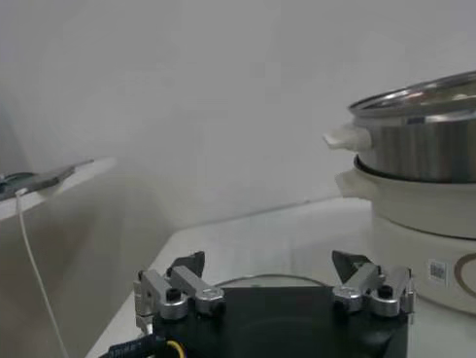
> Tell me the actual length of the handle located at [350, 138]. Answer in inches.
2.2 in end to end.
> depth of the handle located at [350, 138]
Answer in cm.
About 35.8 cm from the camera.
